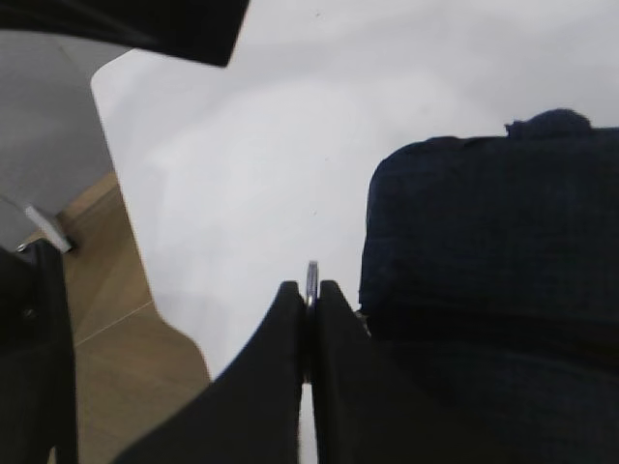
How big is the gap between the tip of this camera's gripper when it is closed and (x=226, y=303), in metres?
0.29

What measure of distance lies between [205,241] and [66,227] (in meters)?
1.72

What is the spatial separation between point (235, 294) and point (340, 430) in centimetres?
34.5

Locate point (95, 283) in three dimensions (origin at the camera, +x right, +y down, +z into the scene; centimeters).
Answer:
(-77.5, 25.0, 171.1)

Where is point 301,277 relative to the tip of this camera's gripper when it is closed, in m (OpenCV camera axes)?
(-0.007, 0.027, 0.268)

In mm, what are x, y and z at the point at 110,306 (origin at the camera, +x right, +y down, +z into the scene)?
(-685, 318, 1628)

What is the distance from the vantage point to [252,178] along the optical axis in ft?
1.55

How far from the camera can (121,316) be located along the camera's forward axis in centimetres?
158.5

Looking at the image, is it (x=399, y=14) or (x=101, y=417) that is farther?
(x=101, y=417)

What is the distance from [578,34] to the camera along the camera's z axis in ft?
1.50

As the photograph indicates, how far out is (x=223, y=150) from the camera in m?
0.51

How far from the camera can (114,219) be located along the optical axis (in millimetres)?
1866

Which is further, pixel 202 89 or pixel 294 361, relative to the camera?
pixel 202 89

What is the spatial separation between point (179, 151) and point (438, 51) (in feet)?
0.99

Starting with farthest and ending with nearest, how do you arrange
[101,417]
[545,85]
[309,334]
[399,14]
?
1. [101,417]
2. [399,14]
3. [545,85]
4. [309,334]

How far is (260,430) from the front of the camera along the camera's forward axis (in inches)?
2.42

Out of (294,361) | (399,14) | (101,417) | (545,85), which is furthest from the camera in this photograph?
(101,417)

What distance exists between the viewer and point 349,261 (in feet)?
1.25

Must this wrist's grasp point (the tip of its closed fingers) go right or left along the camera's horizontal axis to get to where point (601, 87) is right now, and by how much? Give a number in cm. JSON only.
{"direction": "right", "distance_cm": 25.0}

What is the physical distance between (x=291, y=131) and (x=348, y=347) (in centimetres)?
42.4

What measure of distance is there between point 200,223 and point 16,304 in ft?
0.55

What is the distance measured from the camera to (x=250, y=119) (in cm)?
52.7

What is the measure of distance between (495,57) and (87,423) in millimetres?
1403

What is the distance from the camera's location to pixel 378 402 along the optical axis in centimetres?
6.9

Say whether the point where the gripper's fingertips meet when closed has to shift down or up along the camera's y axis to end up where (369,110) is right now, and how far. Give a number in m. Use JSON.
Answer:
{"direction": "up", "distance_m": 0.130}

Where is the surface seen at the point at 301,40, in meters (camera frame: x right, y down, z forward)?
(-0.013, -0.217, 0.593)
